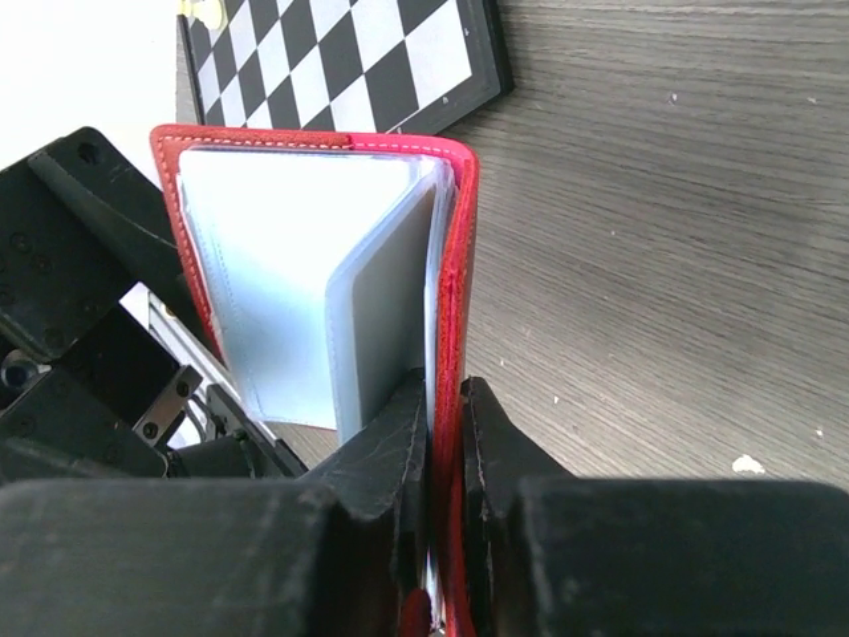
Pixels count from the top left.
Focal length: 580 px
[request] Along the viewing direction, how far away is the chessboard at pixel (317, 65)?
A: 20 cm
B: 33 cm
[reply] B
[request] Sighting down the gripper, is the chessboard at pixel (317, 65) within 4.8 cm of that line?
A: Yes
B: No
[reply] B
